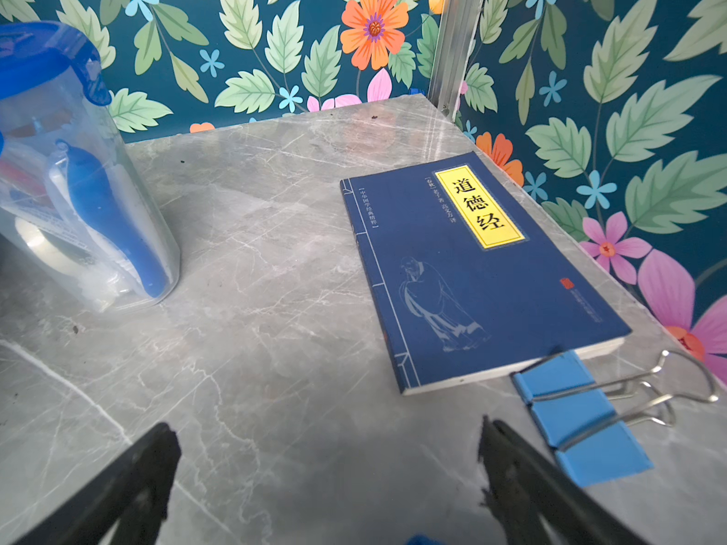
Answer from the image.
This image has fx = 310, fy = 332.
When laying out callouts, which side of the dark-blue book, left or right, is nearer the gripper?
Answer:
left
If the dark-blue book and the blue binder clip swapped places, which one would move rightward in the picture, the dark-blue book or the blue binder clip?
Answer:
the dark-blue book
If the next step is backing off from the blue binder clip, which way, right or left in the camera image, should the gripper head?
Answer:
left
